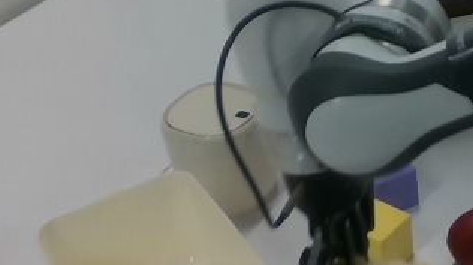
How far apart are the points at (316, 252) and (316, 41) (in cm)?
21.1
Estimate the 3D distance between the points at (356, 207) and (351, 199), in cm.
4.7
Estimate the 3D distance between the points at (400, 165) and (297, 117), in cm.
8.3
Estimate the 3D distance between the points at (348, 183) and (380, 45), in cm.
19.5
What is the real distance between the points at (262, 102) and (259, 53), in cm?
5.7
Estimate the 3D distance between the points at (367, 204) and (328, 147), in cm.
27.9
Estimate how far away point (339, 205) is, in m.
0.820
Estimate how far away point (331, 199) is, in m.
0.814
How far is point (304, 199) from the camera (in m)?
0.821
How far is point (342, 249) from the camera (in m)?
0.871
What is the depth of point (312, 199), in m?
0.816
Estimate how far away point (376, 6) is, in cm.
70.2
